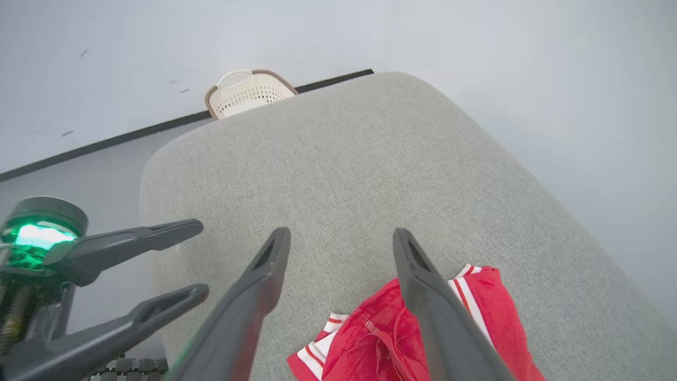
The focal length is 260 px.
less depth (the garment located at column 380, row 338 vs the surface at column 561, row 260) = garment located at column 380, row 338
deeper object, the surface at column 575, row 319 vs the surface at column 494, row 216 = surface at column 494, row 216
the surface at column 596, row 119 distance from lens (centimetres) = 43
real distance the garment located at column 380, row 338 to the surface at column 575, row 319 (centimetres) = 22
